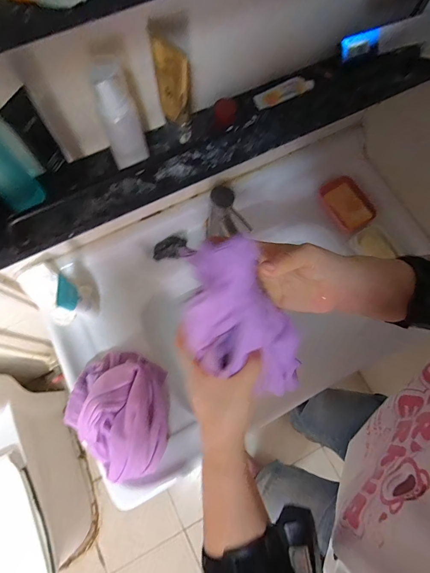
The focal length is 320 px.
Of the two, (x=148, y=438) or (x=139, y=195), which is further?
(x=148, y=438)

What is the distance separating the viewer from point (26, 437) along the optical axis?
109.4 centimetres

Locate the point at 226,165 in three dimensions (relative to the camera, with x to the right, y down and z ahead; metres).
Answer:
(0.016, -0.171, 0.450)

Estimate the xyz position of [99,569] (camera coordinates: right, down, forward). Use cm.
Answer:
(-41.9, 103.1, 115.9)

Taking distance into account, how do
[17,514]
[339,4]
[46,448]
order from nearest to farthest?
[339,4] < [17,514] < [46,448]

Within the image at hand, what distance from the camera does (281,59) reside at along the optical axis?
547 millimetres

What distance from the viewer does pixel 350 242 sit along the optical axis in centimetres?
74.9

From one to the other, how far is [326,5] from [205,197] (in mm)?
370

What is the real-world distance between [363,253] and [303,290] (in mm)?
486

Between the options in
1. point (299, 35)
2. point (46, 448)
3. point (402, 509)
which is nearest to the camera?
point (402, 509)

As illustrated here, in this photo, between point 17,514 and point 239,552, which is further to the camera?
point 17,514

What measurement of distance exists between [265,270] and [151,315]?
0.482 m

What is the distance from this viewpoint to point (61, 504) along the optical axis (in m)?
1.160

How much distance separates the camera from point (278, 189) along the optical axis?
71.8 centimetres

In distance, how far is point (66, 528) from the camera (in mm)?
1159

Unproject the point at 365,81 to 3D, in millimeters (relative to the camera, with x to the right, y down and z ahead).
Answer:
(223, -304, 472)

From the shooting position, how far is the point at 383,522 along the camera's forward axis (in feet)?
0.825

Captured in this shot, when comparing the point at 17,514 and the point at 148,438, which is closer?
the point at 148,438

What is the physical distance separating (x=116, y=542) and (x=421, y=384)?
4.353ft

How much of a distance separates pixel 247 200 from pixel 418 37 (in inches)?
14.88

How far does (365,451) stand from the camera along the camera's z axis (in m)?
0.414

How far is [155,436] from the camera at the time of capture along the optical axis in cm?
53.9

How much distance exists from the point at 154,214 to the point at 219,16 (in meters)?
0.346
